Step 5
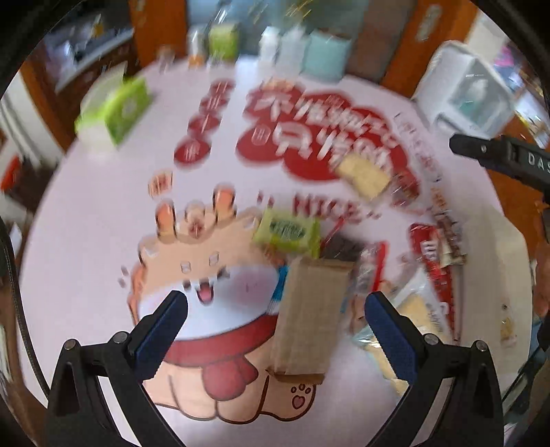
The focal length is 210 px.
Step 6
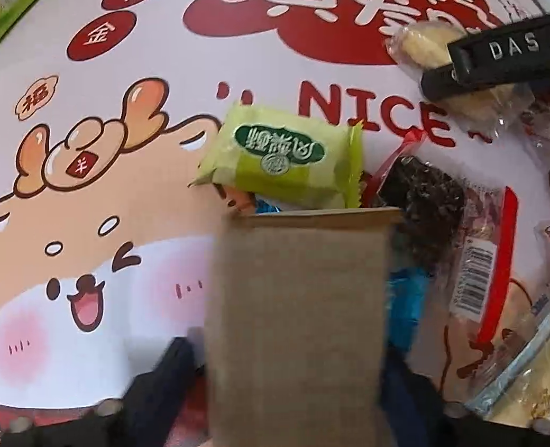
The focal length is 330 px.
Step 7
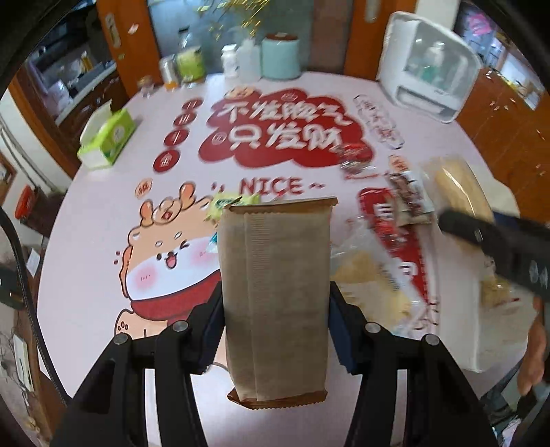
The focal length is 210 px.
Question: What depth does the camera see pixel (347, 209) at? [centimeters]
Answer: Around 29.3cm

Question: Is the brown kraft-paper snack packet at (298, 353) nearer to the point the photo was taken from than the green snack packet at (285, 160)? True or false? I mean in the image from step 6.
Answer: True

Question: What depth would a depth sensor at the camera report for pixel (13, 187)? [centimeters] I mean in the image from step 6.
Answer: Around 14.2cm

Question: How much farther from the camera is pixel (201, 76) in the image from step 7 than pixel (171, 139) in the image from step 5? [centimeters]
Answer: 18.4cm

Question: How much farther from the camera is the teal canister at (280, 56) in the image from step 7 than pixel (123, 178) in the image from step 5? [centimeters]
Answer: 15.8cm

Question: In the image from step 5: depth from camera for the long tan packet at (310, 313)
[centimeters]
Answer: Around 17.8cm

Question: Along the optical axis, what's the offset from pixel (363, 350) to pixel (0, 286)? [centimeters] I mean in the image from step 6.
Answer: Around 3.1cm

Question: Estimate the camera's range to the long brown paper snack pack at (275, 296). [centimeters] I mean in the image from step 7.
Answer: Around 9.6cm

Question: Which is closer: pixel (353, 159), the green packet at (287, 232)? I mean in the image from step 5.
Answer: The green packet at (287, 232)

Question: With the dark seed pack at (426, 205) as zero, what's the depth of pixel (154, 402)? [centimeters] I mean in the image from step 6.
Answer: Around -5.6cm

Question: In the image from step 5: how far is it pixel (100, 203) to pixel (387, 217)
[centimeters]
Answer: Around 41.3cm

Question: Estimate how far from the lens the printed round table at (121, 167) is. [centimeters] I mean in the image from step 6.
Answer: Around 14.8cm

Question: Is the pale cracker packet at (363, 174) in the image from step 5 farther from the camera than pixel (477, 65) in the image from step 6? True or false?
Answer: True

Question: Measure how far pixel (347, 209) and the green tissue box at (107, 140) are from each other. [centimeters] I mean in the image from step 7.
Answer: Around 48.3cm

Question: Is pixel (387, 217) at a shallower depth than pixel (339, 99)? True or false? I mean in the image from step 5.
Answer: True

